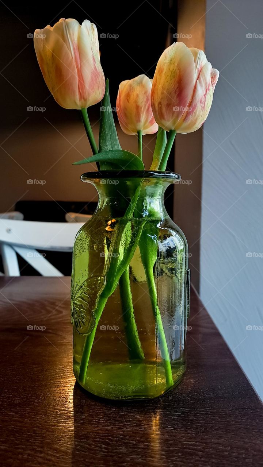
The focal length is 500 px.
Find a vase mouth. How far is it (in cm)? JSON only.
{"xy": [131, 175], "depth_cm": 41.9}
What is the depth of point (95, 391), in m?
0.450
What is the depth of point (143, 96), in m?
0.474
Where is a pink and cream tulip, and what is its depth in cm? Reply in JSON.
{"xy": [71, 62], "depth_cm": 40.9}
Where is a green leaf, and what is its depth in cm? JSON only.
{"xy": [107, 128], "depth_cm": 44.5}
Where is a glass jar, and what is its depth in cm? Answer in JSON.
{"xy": [129, 290], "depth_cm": 45.1}
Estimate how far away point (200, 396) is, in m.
0.459
